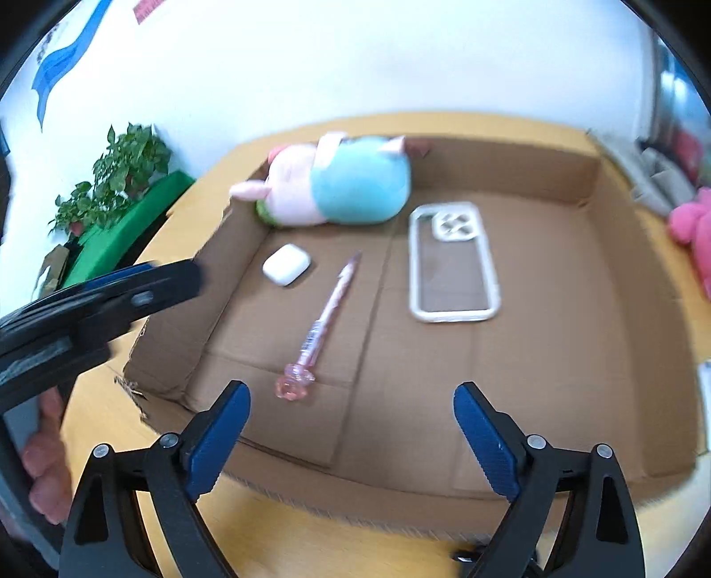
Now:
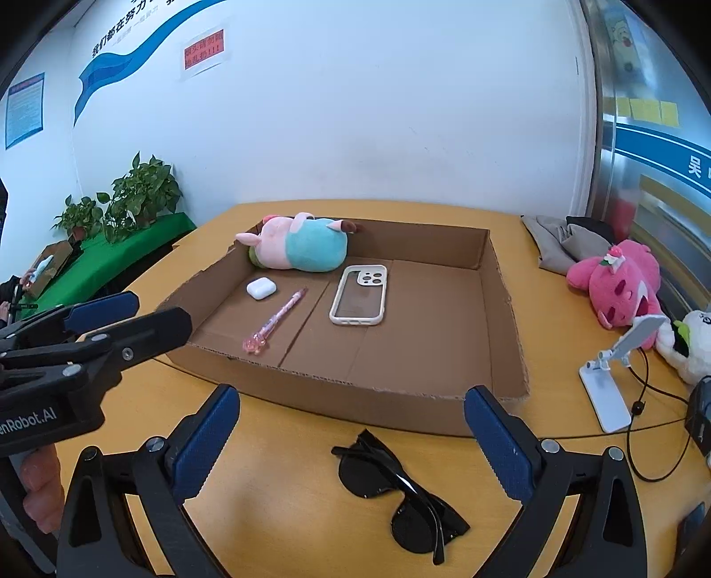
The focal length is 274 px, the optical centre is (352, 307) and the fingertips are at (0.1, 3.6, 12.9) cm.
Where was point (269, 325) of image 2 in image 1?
[314, 341]
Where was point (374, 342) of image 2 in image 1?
[492, 356]
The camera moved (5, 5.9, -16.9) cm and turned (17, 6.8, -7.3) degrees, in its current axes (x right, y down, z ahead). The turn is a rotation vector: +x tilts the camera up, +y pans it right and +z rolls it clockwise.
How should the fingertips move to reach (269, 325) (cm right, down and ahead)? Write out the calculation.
Same point in image 1: (314, 341)
Lens distortion: small
Without the rotation = (314, 341) rotated by (-17, -6.8, 7.3) degrees = (265, 423)
Shift in y = 423 - 325 = 98 px
Pixels from centre = 423 - 307 = 116 px
Depth = (focal length * move down - pixels from centre * move ahead) / shift = (274 * 5.9 - 116 * (-16.9)) / 98 = (1616.6 - (-1960.4)) / 98 = 3577 / 98 = 36.5 cm
Right of the camera ≈ -11.4 cm
Down from the camera ≈ 2.5 cm
Offset = (right, down, depth) - fingertips = (-11.4, 2.5, 36.5) - (0.1, 3.6, 12.9) = (-11.5, -1.1, 23.6) cm
Would the fingertips close on that exact spot? no
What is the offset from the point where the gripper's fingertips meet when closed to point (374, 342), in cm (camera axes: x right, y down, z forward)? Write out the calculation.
Same point in image 1: (492, 356)
Lens distortion: noticeable, but triangulation still works here
Without the rotation = (492, 356) rotated by (-17, -6.8, 7.3) degrees = (453, 459)
Shift in y = 459 - 342 = 117 px
Pixels from centre = 459 - 307 = 152 px
Depth = (focal length * move down - pixels from centre * move ahead) / shift = (274 * 5.9 - 152 * (-16.9)) / 117 = (1616.6 - (-2568.8)) / 117 = 4185.4 / 117 = 35.8 cm
Right of the camera = (x - centre x) * depth / focal length = (374 - 352) * 35.8 / 274 = 2.9 cm
Down from the camera = (y - centre y) * depth / focal length = (342 - 307) * 35.8 / 274 = 4.6 cm
Offset = (right, down, depth) - fingertips = (2.9, 4.6, 35.8) - (0.1, 3.6, 12.9) = (2.8, 1.0, 22.9) cm
Would the fingertips close on that exact spot? no
